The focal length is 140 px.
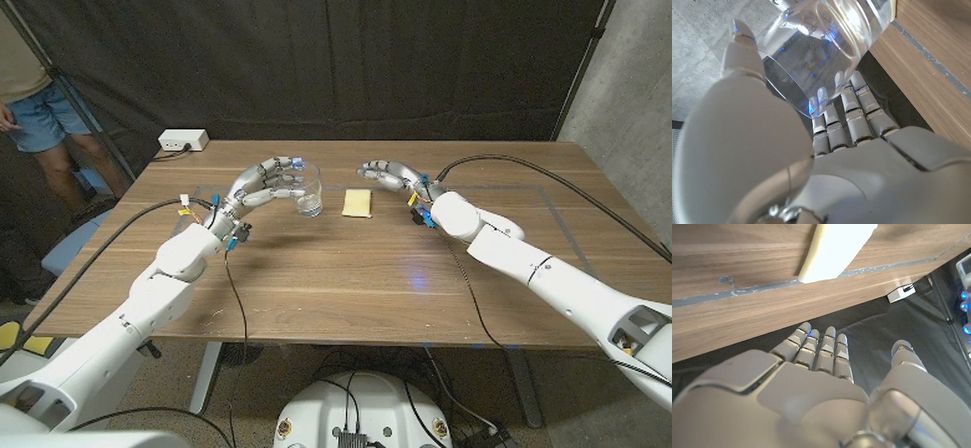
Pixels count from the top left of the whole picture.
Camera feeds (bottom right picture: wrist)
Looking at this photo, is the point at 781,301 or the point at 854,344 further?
the point at 854,344

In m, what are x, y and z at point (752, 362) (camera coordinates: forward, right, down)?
(0.071, -0.033, 0.012)

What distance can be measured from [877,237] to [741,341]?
0.407 meters

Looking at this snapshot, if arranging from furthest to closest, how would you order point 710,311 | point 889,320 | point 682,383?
point 889,320
point 682,383
point 710,311

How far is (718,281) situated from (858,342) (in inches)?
18.25

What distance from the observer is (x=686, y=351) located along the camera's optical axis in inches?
13.09

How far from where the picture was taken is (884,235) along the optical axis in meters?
0.209

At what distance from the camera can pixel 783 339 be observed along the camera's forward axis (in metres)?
0.460

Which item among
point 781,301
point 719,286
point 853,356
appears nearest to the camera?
point 719,286

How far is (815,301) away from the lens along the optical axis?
0.363 meters

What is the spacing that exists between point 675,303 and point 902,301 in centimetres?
79.1

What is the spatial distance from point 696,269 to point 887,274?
0.404 metres

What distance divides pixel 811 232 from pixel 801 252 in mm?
28

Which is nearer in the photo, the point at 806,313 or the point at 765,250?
the point at 765,250

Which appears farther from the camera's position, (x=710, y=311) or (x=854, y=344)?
(x=854, y=344)

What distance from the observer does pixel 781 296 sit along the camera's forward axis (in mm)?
267

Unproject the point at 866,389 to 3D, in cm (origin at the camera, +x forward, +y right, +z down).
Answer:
(50.8, 17.2, 19.1)

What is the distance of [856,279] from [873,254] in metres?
0.080

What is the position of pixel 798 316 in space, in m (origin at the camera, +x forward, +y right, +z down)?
(0.422, -0.067, -0.053)

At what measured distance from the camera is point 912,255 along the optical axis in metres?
0.324

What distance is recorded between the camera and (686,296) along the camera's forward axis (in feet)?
0.594

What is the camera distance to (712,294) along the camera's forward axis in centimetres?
19.2

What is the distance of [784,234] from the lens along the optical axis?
0.484 ft
